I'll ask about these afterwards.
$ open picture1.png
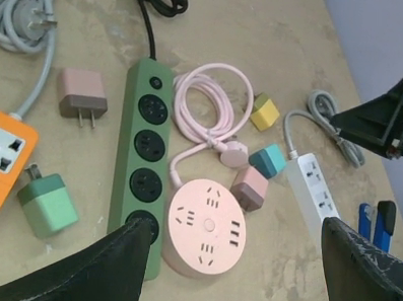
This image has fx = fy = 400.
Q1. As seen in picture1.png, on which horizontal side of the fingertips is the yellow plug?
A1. right

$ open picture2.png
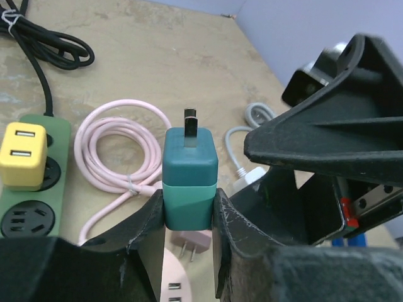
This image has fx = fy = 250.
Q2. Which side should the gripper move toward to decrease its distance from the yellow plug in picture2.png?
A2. left

